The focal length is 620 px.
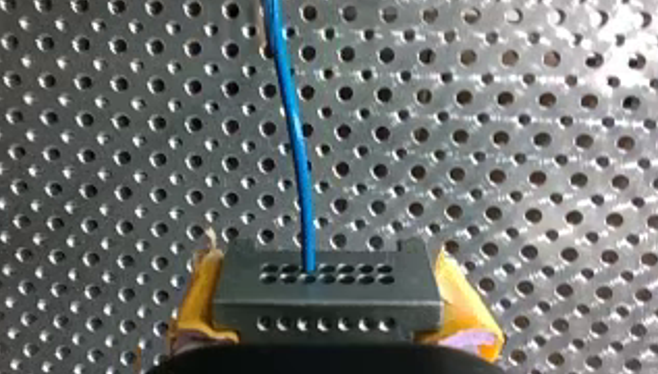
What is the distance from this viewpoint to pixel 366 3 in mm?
311

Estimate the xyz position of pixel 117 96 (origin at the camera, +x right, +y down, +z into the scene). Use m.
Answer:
(-0.113, -0.048, 0.333)

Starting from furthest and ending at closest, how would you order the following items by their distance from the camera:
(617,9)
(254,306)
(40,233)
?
1. (40,233)
2. (617,9)
3. (254,306)

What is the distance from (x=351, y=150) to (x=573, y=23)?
12.4cm

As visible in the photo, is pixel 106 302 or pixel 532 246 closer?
pixel 532 246

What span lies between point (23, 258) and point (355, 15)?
0.767 ft

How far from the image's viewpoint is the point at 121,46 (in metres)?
0.331

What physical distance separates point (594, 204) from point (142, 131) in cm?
24.0

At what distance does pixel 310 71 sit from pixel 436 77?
0.064m

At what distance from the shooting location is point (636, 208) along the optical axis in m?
0.321

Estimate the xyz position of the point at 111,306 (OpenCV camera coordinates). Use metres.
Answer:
(-0.127, 0.069, 0.362)

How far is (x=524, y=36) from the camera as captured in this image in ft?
1.010

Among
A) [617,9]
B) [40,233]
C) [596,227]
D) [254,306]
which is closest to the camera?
[254,306]

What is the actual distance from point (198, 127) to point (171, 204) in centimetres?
4.5

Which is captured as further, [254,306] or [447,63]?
[447,63]

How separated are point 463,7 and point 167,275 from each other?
214 mm

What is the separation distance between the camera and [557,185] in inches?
12.66

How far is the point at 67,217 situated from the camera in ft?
1.147

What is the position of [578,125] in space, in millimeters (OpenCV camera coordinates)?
(124, -30, 314)

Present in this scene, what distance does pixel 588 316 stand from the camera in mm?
335

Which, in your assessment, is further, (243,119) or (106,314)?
(106,314)

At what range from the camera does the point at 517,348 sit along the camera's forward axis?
34.2cm

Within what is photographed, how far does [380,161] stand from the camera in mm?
327
